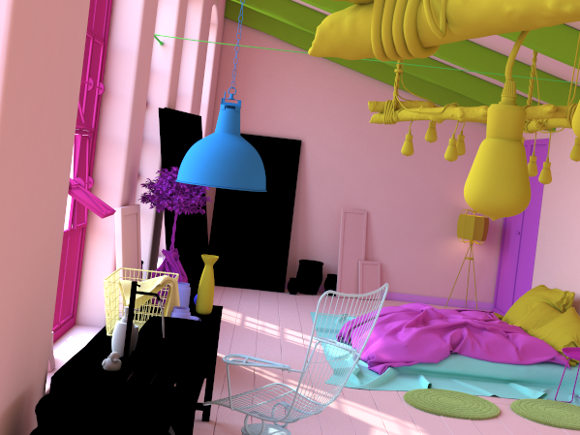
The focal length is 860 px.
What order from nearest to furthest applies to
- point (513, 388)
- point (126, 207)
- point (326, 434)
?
point (126, 207)
point (326, 434)
point (513, 388)

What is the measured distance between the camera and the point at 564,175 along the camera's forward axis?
1031cm

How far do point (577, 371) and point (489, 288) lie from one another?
4.81m

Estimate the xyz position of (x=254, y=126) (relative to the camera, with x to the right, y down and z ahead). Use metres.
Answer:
(-0.52, -1.34, 12.60)

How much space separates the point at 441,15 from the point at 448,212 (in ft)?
38.3

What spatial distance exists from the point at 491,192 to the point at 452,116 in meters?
5.20

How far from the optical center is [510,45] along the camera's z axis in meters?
8.39

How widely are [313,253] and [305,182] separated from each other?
41.5 inches

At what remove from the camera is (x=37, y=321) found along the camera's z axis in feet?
12.1

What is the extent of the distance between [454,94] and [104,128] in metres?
8.04

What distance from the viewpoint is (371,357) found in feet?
27.1

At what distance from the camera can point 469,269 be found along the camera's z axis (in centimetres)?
1260

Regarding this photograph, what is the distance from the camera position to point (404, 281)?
12812mm

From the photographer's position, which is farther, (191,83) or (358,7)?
(191,83)

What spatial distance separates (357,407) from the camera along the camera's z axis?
6898mm

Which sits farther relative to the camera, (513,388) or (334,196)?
(334,196)

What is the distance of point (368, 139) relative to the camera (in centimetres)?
1265

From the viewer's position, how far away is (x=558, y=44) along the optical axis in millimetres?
6944

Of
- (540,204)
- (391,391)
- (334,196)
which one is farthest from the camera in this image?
(334,196)

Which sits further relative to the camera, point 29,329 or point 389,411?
point 389,411

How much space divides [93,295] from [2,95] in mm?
2812

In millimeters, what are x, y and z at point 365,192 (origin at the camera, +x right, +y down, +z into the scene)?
(1124, -375, 12703)

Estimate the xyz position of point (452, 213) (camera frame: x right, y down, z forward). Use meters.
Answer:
(2.44, -0.06, 12.76)
